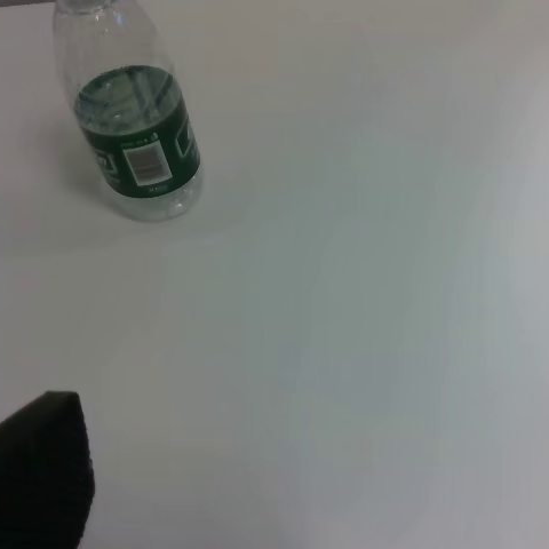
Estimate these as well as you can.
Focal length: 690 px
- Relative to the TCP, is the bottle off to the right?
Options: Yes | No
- No
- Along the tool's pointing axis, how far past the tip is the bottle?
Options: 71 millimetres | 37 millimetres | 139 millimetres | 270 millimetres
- 270 millimetres
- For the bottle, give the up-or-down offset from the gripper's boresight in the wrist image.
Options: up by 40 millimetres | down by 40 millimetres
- up by 40 millimetres
